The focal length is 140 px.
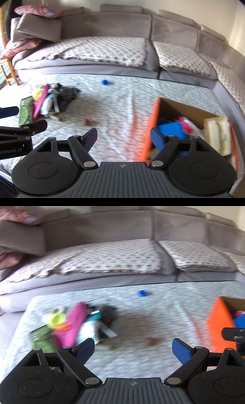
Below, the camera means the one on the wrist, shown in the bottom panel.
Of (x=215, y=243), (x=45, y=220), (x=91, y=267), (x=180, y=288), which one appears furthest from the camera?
(x=215, y=243)

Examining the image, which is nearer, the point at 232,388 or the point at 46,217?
the point at 232,388

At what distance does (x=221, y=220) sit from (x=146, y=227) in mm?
1059

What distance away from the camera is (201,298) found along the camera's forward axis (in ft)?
1.273

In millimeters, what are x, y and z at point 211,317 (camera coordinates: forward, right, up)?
(292, 218, -30)

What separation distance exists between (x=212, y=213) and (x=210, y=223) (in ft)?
0.672

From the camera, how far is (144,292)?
0.419 metres

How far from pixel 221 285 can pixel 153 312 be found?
0.341m

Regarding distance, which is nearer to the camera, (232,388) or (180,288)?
(232,388)

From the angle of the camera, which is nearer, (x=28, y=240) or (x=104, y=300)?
(x=104, y=300)

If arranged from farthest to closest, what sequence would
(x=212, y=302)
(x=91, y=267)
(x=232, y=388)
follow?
(x=91, y=267), (x=212, y=302), (x=232, y=388)

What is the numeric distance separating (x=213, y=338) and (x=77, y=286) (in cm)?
75.1

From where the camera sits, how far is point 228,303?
27.4cm

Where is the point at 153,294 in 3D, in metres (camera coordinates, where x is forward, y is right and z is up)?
(0.418, 0.095, 0.034)

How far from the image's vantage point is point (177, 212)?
1165 millimetres

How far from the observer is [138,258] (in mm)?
783

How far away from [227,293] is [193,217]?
127.2cm

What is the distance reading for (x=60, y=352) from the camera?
0.089 m

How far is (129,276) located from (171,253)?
1.197ft

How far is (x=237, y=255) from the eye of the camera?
0.985 m

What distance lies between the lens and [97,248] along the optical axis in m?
0.982

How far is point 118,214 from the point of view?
1130mm

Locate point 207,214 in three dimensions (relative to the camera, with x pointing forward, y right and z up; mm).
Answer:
(1186, 983, 1109)
